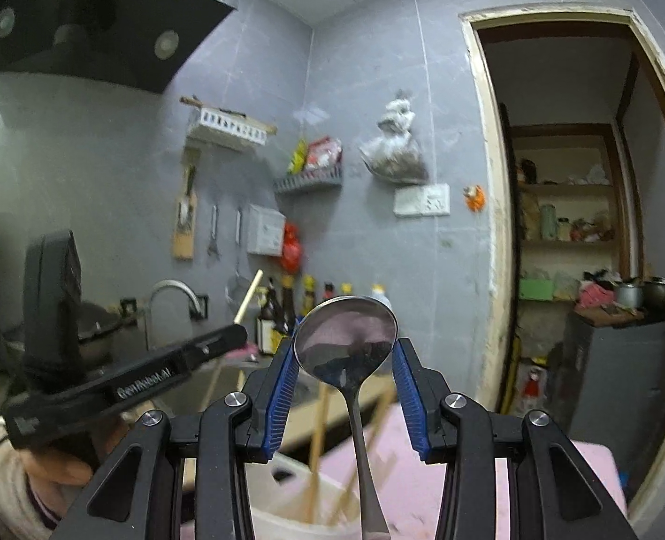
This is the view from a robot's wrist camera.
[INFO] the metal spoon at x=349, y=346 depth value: 11.3 centimeters
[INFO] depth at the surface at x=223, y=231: 91.3 centimeters
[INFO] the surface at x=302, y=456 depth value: 42.1 centimeters
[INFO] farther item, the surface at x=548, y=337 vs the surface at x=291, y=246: the surface at x=548, y=337
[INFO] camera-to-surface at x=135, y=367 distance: 10.6 centimeters
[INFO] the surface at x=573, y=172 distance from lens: 140.6 centimeters
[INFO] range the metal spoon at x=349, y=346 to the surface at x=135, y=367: 10.0 centimeters
